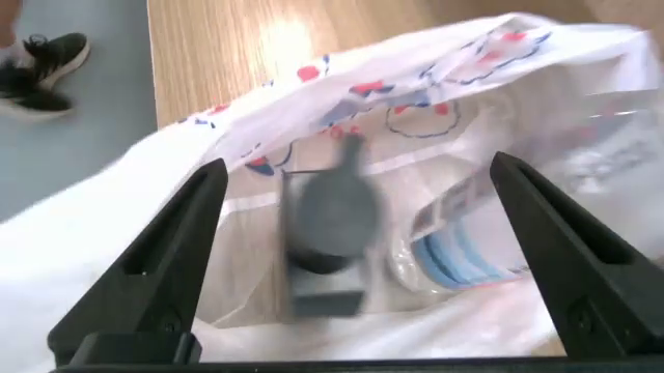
Is pixel (222, 276) nearer than 50 centimeters to the camera or not? Format: JSON
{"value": true}
Is pixel (476, 102) nearer than 40 centimeters to the camera or not? Format: JSON
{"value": true}
Is pixel (269, 203) nearer than 13 centimeters to the camera or not? Format: JSON
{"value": false}
